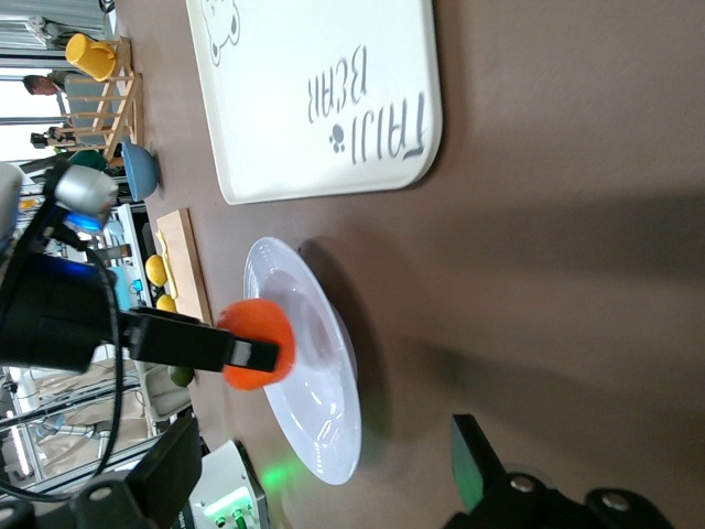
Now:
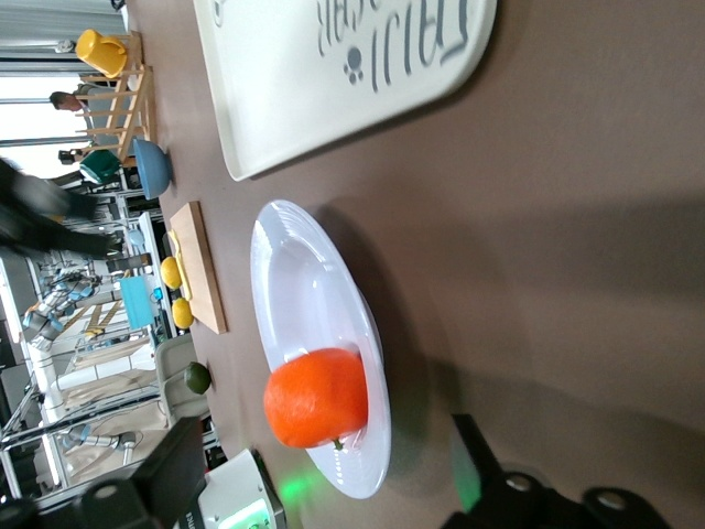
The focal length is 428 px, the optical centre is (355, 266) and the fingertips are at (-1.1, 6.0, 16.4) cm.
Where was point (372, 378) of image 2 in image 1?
[347, 388]
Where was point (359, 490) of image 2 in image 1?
[336, 478]
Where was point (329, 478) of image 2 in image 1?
[310, 468]
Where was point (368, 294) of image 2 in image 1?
[344, 317]
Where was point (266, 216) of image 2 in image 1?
[257, 250]
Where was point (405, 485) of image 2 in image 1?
[373, 473]
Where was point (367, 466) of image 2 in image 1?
[342, 458]
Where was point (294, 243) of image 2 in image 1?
[281, 273]
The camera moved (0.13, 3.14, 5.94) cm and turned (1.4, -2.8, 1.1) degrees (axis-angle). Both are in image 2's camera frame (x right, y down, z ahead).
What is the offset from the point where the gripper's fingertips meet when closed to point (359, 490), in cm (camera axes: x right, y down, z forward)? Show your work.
Match in image 1: (336, 478)
Lens distortion: small
Corrected for the turn = (336, 478) rotated by (-1.4, 2.8, -1.1) degrees = (361, 491)
Parallax in x = 361 - 359 = 2 px, too small to triangulate
Estimated depth ≈ 27.9 cm
Right of the camera ≈ 0.3 cm
Down from the camera ≈ 14.8 cm
Offset = (right, down, depth) - fingertips = (0.3, 14.8, 27.9) - (-1.1, 6.0, 16.4) = (1.4, 8.8, 11.5) cm
Is that point where the fingertips would close? no
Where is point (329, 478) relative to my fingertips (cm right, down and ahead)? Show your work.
Match in image 1: (310, 468)
Lens distortion: small
Corrected for the turn = (310, 468) rotated by (-1.4, 2.8, -1.1) degrees = (335, 481)
Parallax in x = 335 - 329 = 6 px, too small to triangulate
Estimated depth ≈ 32.6 cm
Right of the camera ≈ -1.9 cm
Down from the camera ≈ 16.3 cm
Offset = (right, down, depth) - fingertips = (-1.9, 16.3, 32.6) - (-1.1, 6.0, 16.4) = (-0.8, 10.3, 16.2) cm
Is that point where the fingertips would close? no
